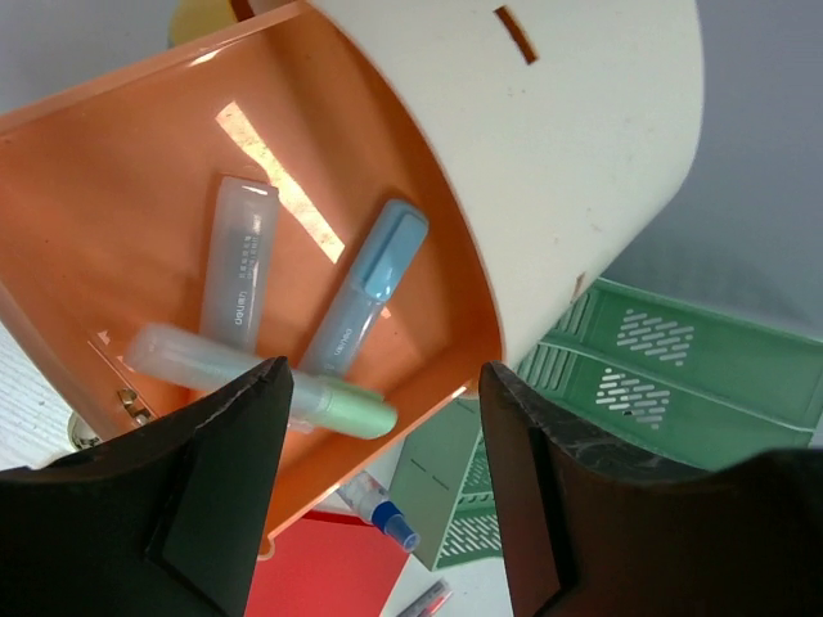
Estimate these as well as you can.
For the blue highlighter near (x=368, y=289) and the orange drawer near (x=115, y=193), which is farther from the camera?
the blue highlighter

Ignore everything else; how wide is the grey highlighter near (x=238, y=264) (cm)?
about 2.2 cm

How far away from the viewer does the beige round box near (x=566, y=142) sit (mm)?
about 195 mm

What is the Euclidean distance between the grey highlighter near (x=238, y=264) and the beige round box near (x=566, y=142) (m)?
about 0.135 m

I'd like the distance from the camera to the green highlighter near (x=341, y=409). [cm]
about 21.2 cm

